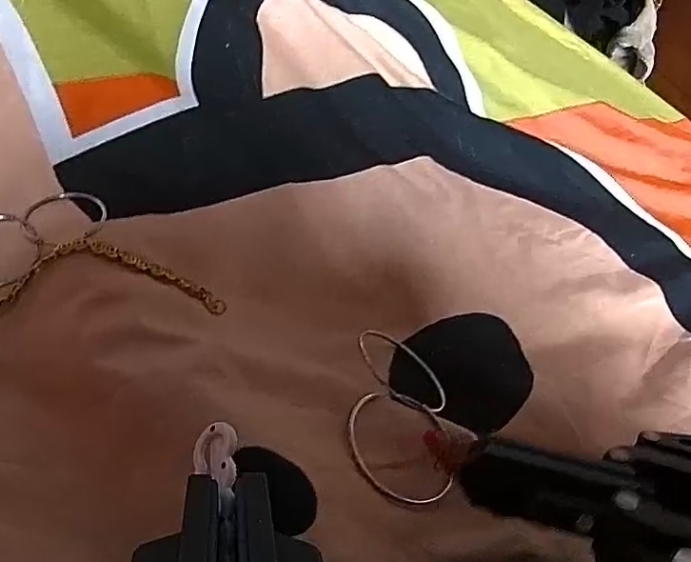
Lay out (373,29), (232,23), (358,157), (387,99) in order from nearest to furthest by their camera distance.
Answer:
(232,23) → (358,157) → (387,99) → (373,29)

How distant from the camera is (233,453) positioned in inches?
5.48

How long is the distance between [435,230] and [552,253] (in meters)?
0.09

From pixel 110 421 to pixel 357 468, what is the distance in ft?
0.25

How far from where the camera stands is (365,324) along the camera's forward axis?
252 millimetres

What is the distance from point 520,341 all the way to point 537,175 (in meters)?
0.14

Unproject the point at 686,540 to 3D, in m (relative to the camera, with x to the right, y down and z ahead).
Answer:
(0.089, 0.059, 0.118)

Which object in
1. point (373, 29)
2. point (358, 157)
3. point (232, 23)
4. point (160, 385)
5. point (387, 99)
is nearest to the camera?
point (160, 385)

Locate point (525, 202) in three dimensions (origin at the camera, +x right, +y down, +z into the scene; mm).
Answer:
(118, -51, 364)

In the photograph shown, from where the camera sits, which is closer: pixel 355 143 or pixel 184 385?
pixel 184 385

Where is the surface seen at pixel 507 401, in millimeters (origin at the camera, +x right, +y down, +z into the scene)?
(76, 53, 257)

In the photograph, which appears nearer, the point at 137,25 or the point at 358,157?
the point at 137,25

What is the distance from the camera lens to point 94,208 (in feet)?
0.65

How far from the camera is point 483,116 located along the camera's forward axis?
0.39m

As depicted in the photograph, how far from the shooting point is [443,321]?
0.923 feet

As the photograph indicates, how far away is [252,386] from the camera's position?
6.87 inches

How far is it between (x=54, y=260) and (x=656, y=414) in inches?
12.20

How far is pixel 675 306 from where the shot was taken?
0.36 m

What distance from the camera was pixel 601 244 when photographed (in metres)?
0.37

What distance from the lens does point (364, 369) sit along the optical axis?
0.23 metres

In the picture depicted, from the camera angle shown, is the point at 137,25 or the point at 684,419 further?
the point at 684,419

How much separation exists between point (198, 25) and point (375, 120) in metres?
0.10

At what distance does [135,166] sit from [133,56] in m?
0.05
